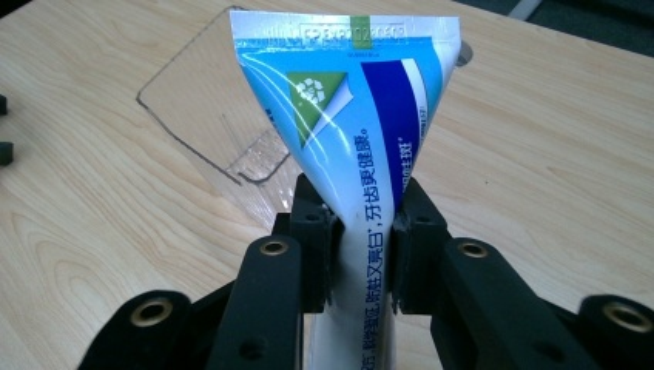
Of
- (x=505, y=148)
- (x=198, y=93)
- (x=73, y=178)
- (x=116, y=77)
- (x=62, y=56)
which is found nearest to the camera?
(x=198, y=93)

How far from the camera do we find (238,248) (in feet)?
0.842

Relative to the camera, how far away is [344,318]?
90mm

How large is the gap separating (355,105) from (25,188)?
14.39 inches

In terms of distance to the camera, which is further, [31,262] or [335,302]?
[31,262]

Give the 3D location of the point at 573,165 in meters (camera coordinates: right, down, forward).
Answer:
(0.198, -0.015, 0.266)

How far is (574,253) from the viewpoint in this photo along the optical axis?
23.1 cm

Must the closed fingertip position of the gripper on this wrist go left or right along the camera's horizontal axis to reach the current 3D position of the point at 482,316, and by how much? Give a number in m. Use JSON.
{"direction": "right", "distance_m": 0.017}

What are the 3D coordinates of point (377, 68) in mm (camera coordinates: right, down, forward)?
(12, -28, 80)

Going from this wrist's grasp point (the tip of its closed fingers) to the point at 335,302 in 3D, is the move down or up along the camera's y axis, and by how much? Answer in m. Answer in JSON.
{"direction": "down", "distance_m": 0.025}

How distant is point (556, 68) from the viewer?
1.054ft

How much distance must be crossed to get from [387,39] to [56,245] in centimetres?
31.7

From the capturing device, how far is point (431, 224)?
7.5 cm

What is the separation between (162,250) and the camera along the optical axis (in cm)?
26.2

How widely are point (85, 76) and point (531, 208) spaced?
1.551ft

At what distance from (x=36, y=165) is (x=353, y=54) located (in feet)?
1.228

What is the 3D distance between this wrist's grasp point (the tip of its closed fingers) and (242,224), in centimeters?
17.4

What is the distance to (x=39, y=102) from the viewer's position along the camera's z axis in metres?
0.367

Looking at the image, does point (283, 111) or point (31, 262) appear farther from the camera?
point (31, 262)

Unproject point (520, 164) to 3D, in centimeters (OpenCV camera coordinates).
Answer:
(15.8, -1.7, 27.1)

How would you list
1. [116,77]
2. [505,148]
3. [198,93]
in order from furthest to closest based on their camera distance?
[116,77]
[505,148]
[198,93]

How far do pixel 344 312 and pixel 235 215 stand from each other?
0.653 feet

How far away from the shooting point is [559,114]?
29.3 centimetres

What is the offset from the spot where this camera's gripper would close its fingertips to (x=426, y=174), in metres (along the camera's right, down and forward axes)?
(0.073, -0.015, 0.162)

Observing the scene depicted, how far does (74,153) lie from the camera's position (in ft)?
1.060

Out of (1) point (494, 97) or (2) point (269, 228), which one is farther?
(1) point (494, 97)

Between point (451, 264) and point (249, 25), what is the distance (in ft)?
0.228
